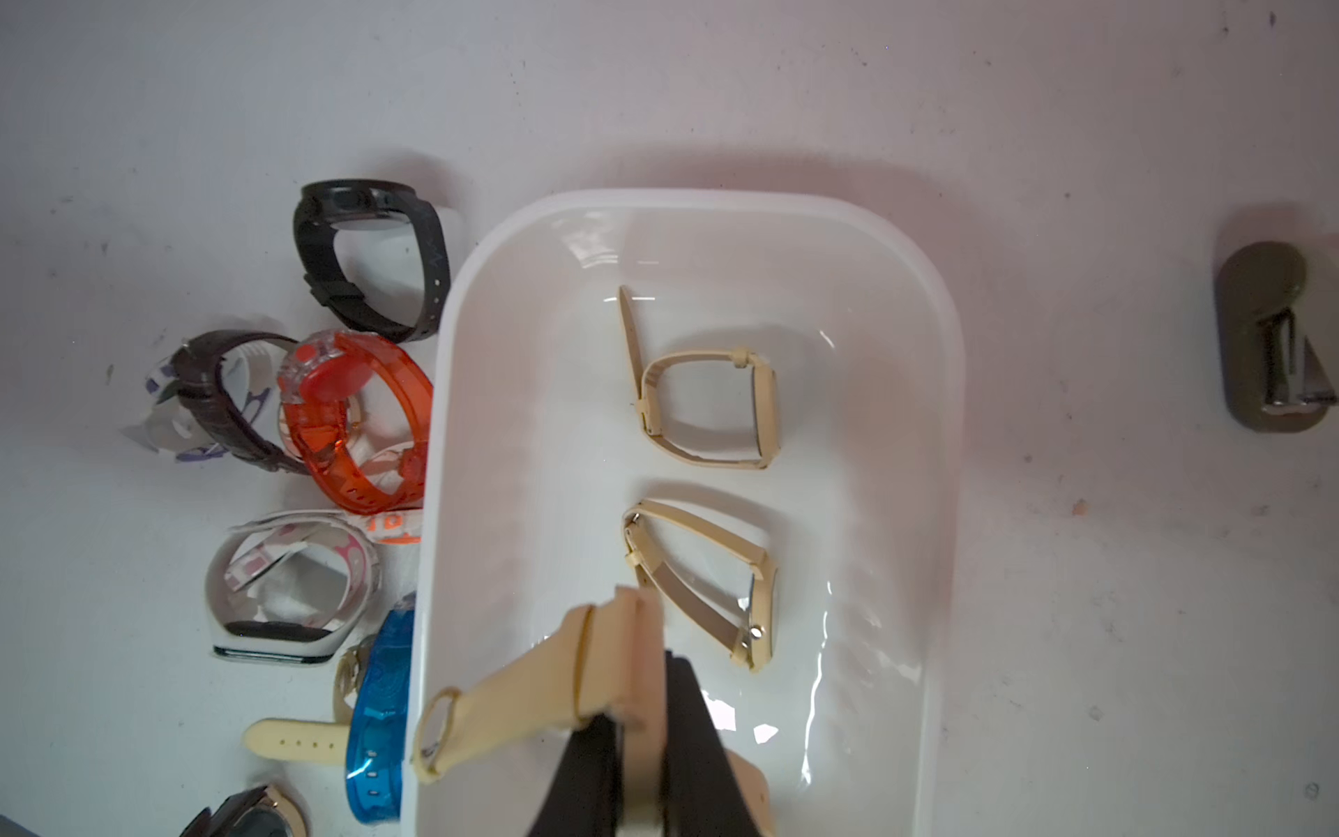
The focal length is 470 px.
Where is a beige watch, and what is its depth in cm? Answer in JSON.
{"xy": [648, 373], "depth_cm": 20.2}
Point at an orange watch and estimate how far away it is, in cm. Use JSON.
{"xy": [332, 364], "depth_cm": 19.5}
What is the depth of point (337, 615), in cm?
22.0
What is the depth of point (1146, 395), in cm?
18.9
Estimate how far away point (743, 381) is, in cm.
20.5
